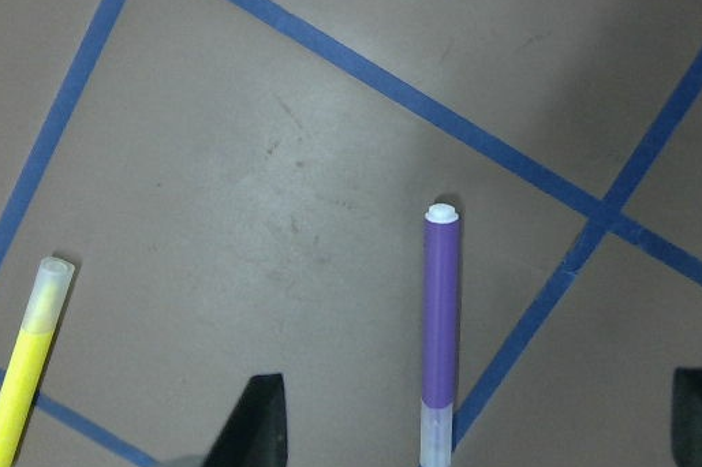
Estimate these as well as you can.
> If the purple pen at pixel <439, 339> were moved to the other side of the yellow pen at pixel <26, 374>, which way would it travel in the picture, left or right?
left
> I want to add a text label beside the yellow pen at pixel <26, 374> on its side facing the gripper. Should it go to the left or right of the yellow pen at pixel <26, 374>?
right
